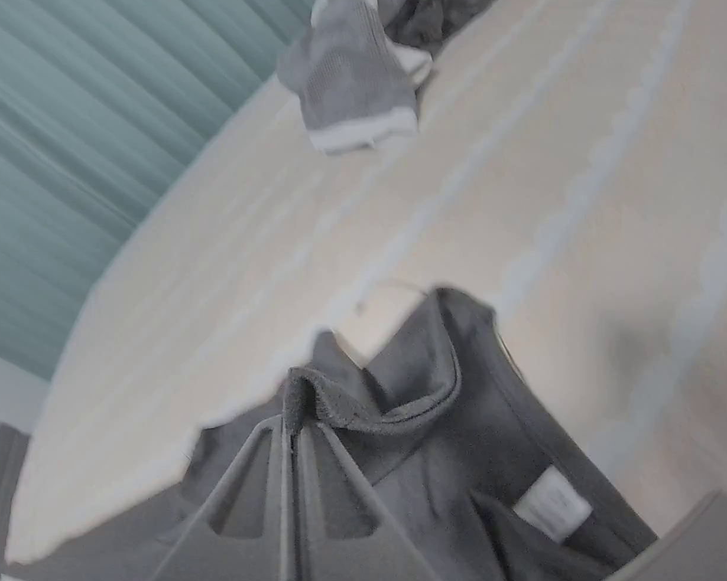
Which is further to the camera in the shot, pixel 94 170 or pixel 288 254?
pixel 94 170

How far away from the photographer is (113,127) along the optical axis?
3.094 feet

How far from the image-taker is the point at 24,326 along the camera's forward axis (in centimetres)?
119.9

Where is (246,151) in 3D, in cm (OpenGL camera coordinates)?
(-22.3, 27.6, -53.5)

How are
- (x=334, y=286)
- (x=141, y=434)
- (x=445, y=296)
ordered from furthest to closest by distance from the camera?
(x=141, y=434) > (x=334, y=286) > (x=445, y=296)

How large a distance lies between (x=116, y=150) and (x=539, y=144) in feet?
5.16

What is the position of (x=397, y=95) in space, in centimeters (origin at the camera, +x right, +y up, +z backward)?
(3.9, 17.5, -25.3)

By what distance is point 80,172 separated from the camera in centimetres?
96.3

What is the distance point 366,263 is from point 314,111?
19.9 cm

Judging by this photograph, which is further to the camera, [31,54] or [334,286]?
[31,54]

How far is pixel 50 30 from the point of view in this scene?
21.36 inches

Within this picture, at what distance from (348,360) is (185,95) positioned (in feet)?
4.76

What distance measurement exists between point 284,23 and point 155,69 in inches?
24.63

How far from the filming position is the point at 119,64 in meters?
0.81

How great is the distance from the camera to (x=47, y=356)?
54.90 inches

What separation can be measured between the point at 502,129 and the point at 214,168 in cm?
65.5

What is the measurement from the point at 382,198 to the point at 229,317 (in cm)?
17.6

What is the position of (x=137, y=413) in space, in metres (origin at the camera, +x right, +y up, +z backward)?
(-0.250, -0.151, -0.279)

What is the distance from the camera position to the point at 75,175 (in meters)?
0.96

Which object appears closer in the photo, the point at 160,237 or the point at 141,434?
the point at 141,434

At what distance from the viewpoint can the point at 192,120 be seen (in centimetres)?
110.3

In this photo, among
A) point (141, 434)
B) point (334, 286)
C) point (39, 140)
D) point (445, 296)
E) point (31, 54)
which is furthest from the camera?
point (39, 140)

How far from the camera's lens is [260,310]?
9.76 inches
